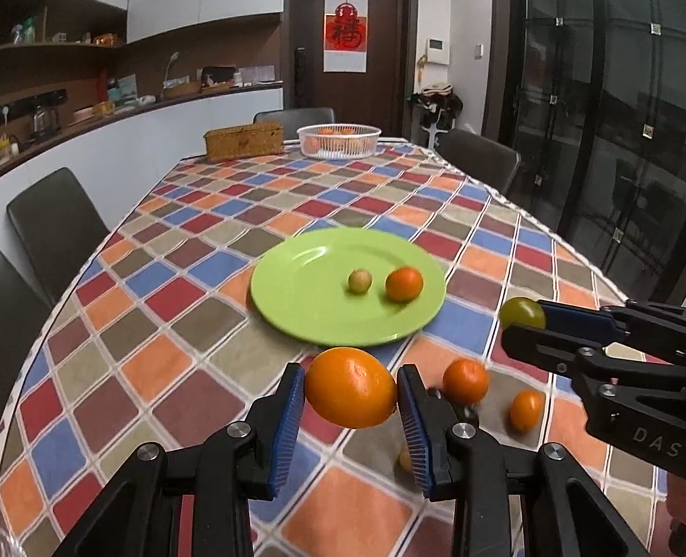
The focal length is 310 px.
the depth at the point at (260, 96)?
1.68 metres

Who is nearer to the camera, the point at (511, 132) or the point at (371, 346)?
The point at (371, 346)

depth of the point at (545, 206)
1.50 metres

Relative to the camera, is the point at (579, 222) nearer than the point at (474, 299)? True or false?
False

